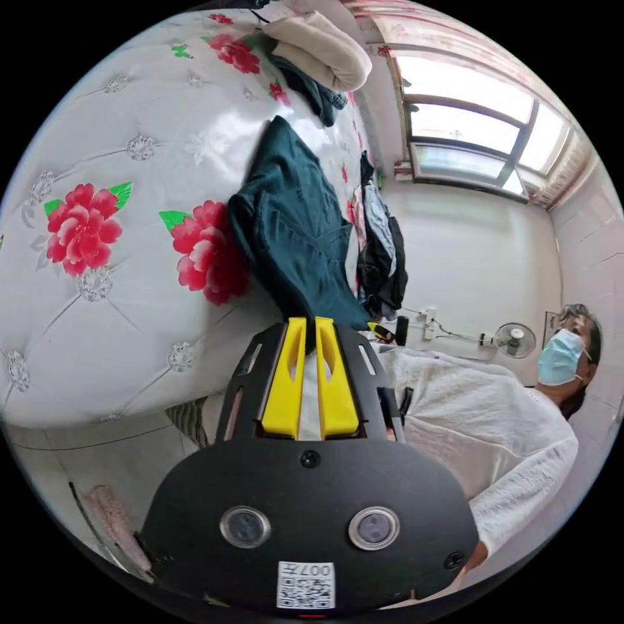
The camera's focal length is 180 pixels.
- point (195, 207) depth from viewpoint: 6.6 inches
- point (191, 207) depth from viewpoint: 6.4 inches
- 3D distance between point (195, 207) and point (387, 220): 49.1 inches
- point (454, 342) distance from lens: 63.8 inches
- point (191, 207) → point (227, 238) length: 2.7 inches
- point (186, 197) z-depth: 6.1 inches
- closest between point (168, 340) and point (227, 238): Point (168, 340)
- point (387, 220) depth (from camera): 43.0 inches
